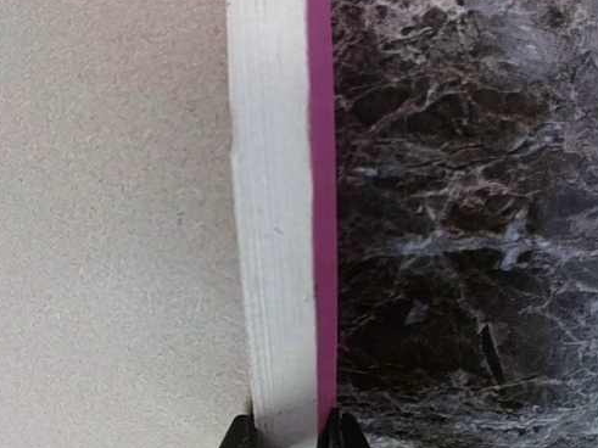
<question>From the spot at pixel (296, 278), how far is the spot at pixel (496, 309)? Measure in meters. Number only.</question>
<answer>0.045</answer>
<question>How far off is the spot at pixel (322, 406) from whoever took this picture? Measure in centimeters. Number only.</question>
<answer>8.2</answer>
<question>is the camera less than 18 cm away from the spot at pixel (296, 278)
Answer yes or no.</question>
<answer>Yes.</answer>
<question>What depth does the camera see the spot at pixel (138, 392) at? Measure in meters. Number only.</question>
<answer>0.112</answer>
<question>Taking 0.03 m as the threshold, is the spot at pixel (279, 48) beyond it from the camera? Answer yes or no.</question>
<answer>Yes.</answer>
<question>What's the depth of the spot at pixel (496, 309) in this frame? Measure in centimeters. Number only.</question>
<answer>8.3</answer>
